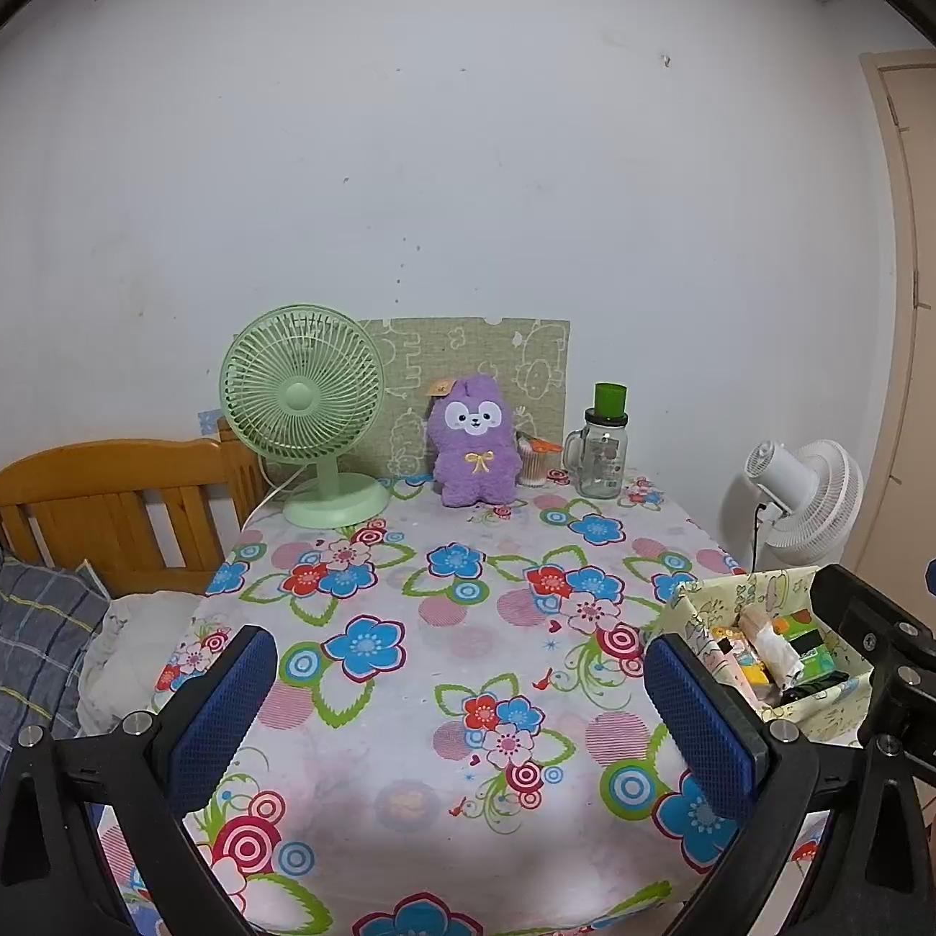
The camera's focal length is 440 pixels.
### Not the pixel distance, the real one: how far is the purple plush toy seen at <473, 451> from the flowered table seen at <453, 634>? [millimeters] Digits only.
322

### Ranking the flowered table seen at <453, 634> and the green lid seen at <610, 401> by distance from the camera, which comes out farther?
green lid

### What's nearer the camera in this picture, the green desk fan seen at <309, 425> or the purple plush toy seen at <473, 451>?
green desk fan

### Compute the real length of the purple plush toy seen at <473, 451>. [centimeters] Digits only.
21.8

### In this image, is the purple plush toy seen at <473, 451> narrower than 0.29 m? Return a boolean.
true

